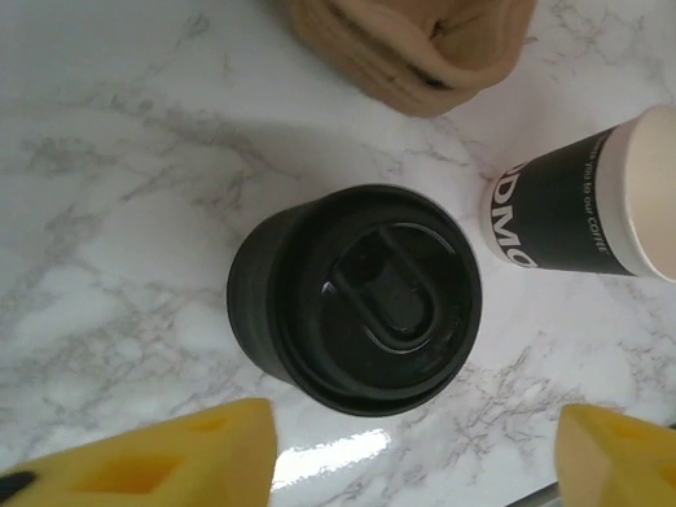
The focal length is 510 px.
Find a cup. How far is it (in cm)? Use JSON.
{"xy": [619, 202], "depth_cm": 22.6}
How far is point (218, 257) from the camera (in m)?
0.227
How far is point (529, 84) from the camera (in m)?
0.349
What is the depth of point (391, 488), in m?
0.276
